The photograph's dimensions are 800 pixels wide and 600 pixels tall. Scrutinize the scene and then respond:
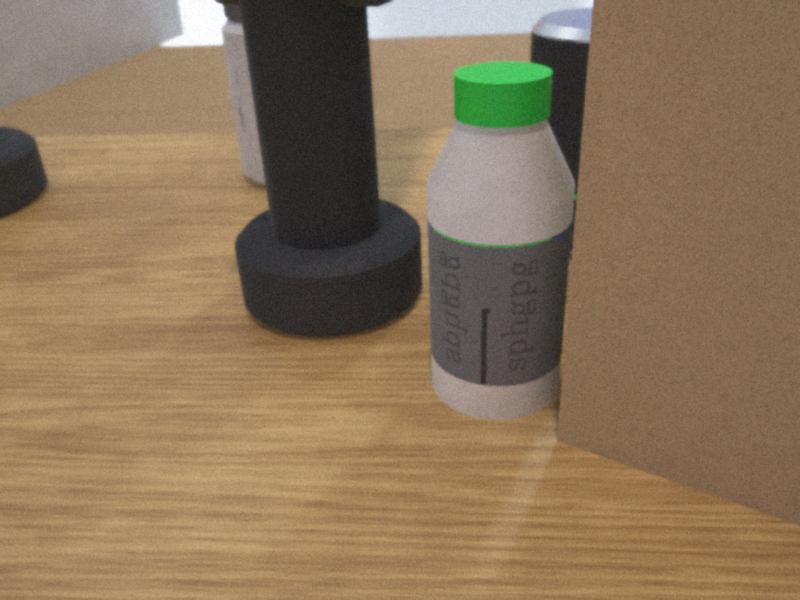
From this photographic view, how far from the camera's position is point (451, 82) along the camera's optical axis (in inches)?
139.16

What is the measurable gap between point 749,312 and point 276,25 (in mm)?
186

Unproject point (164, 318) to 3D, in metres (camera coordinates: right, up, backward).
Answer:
(-0.108, -0.009, -0.331)

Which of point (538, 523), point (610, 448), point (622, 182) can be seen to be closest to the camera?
point (622, 182)

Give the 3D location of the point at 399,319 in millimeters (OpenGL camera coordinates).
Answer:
(0, -9, -321)

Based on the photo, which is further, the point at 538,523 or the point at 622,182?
the point at 538,523

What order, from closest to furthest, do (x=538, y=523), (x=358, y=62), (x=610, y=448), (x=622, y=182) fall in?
(x=622, y=182), (x=538, y=523), (x=610, y=448), (x=358, y=62)

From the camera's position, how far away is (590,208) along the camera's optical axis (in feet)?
0.661

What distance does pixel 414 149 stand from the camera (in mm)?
527

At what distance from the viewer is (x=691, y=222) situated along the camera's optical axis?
0.188m

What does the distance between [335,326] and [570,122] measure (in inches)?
5.63

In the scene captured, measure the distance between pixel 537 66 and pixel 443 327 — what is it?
0.298 ft

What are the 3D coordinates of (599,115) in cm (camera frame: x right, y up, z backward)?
(5.2, 4.8, -18.9)

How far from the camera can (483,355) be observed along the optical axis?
0.245m

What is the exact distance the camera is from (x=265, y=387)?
11.06 inches

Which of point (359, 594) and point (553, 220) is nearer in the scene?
point (359, 594)

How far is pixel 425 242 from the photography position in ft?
1.276

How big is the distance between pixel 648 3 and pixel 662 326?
8.7cm

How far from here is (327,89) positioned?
27.4 cm

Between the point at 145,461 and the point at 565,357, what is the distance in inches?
5.75

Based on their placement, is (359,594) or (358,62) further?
(358,62)

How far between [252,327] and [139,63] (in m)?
4.484

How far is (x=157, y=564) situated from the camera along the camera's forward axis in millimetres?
208
